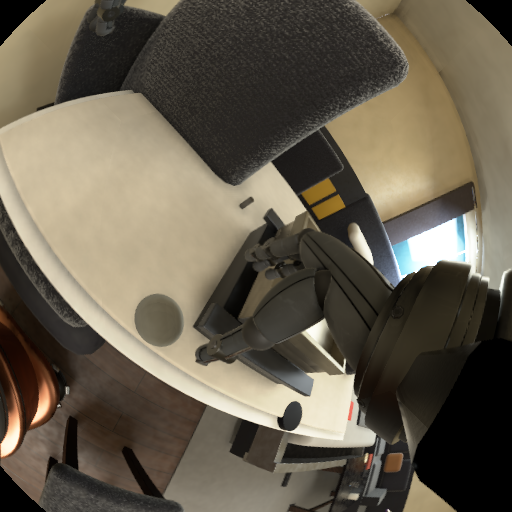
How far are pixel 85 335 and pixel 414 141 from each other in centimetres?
289.0

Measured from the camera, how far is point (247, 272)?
341mm

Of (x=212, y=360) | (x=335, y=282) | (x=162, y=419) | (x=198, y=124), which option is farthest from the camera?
(x=162, y=419)

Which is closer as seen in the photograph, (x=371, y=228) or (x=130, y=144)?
(x=130, y=144)

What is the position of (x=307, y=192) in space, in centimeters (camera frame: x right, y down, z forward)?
(60.5, -74.6, 221.0)

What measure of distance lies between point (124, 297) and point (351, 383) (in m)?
0.864

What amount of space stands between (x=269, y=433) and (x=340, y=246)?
3.787 feet

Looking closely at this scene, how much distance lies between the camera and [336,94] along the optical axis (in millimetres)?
274

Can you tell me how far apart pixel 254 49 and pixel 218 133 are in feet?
0.711

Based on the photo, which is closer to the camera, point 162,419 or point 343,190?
point 162,419

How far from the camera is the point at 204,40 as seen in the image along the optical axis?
24.2 centimetres

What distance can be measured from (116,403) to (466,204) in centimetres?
379.0

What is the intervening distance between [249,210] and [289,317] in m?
0.471

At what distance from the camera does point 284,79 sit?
0.280m

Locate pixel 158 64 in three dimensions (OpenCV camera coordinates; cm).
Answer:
(-24.7, -48.6, 29.3)

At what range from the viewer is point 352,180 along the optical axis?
193.4 centimetres

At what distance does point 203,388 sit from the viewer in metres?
0.277

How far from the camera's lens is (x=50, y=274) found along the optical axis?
16.5 centimetres

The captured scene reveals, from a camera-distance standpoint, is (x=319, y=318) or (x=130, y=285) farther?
(x=130, y=285)

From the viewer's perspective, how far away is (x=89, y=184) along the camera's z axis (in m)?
0.228

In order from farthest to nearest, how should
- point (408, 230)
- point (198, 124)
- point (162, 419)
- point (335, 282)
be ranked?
1. point (408, 230)
2. point (162, 419)
3. point (198, 124)
4. point (335, 282)

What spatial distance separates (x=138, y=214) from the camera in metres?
0.287

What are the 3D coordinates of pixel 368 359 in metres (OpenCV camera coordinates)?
(0.032, 0.029, 0.045)
